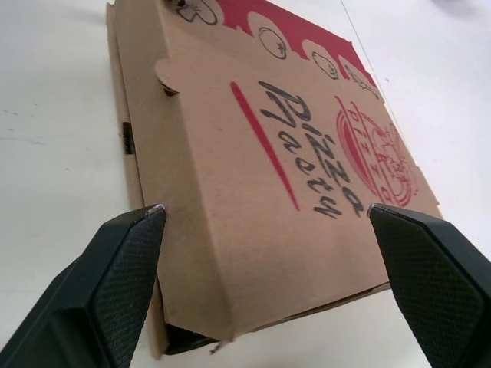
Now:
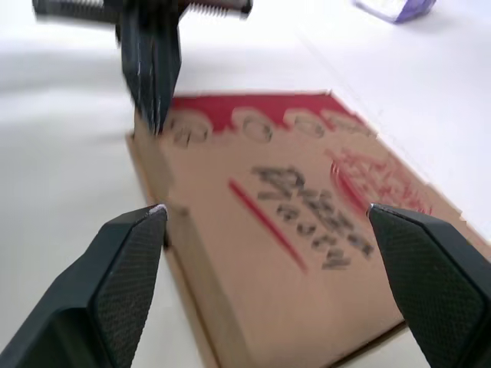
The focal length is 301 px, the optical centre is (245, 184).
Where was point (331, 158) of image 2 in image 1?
[340, 104]
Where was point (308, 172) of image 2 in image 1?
[315, 109]
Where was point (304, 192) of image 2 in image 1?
[308, 127]
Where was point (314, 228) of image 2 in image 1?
[312, 166]
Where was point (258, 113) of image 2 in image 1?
[276, 27]
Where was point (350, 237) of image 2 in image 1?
[345, 188]
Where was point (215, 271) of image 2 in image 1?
[197, 174]
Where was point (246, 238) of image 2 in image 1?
[240, 150]
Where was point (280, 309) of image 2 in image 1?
[263, 239]
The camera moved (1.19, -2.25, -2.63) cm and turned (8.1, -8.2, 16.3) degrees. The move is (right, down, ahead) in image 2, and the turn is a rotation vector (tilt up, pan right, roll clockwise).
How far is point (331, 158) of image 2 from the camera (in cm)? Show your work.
Match in image 1: (340, 104)
Lens distortion: small
Corrected for the turn = (340, 104) rotated by (-8.1, 8.2, -16.3) degrees = (364, 115)
Disparity in y = 115 - 158 = -43 px
Pixels from centre = 115 - 184 = -69 px
Depth = (focal length · move down - pixels from centre · move ahead) / disparity = (301 · (-2.25) - (-69) · (-2.63)) / (-43) = (-677.25 - 181.47) / (-43) = -858.72 / (-43) = 20.0 cm
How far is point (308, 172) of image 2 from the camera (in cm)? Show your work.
Match in image 1: (315, 109)
Lens distortion: small
Corrected for the turn = (315, 109) rotated by (-8.1, 8.2, -16.3) degrees = (340, 128)
Disparity in y = 128 - 172 = -44 px
Pixels from centre = 128 - 184 = -56 px
Depth = (focal length · move down - pixels from centre · move ahead) / disparity = (301 · (-2.25) - (-56) · (-2.63)) / (-44) = (-677.25 - 147.28) / (-44) = -824.53 / (-44) = 18.7 cm
